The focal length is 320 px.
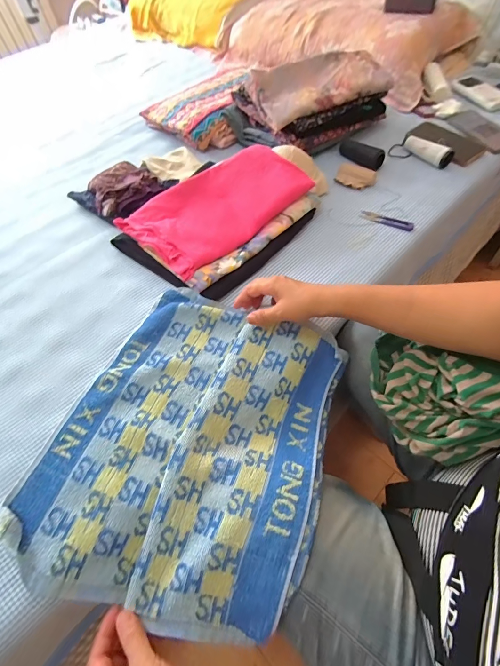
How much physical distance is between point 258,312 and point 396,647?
0.38 meters

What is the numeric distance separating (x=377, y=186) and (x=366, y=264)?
0.20 meters

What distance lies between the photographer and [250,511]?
1.122ft

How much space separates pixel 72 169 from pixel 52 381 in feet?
1.85

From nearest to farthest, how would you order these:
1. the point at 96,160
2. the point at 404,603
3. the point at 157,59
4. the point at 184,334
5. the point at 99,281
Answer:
1. the point at 404,603
2. the point at 184,334
3. the point at 99,281
4. the point at 96,160
5. the point at 157,59

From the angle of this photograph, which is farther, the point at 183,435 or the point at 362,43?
the point at 362,43

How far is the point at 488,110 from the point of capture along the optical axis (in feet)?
2.59

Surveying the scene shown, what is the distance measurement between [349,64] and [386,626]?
98.4 cm

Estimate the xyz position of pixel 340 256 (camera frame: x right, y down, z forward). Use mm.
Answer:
(172, -145, 603)

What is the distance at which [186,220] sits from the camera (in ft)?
1.88

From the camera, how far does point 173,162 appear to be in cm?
72.6

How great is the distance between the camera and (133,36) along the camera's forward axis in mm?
1267

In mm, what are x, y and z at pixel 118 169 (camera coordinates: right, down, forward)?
(-278, -346, 672)

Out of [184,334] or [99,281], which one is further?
[99,281]

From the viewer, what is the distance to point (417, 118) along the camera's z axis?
80.1 cm

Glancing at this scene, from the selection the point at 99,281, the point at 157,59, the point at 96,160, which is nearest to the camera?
the point at 99,281

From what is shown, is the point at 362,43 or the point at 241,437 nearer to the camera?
the point at 241,437

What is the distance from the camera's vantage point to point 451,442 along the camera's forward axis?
370 millimetres

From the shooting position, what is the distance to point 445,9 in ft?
2.75

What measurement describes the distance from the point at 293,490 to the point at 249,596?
0.11 m

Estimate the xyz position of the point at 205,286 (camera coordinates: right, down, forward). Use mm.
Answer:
(-71, -74, 510)

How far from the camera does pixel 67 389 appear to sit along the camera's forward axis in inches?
17.79

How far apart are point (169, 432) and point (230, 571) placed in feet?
0.54
